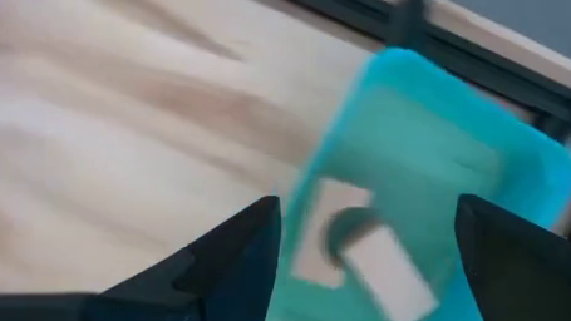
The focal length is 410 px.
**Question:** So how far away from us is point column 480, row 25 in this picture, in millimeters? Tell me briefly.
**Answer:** The range from the camera to point column 480, row 25 is 249 millimeters.

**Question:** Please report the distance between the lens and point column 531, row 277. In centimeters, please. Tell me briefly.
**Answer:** Point column 531, row 277 appears at a camera distance of 6.8 centimeters.

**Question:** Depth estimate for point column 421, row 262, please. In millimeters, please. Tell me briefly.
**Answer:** The camera is separated from point column 421, row 262 by 269 millimeters.

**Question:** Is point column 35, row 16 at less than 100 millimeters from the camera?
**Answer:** no

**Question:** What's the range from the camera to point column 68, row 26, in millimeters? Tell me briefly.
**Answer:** The depth of point column 68, row 26 is 265 millimeters.

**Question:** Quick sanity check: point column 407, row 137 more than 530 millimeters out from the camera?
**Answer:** no

